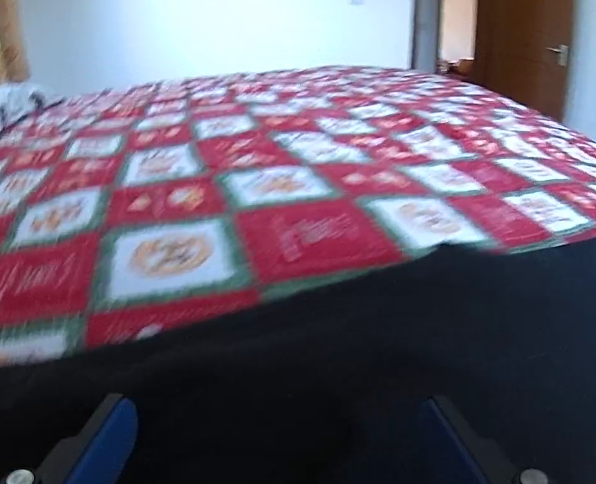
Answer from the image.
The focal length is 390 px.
Weighing pixel (32, 456) against pixel (423, 40) for camera distance, the nearer is pixel (32, 456).
The distance between the lens and pixel (65, 413) is 11.2 centimetres.
When pixel (284, 247) and pixel (105, 63) are compared by distance to the camera, the closer is pixel (284, 247).
The distance between the camera and pixel (4, 377) comes out to 12.1 centimetres.
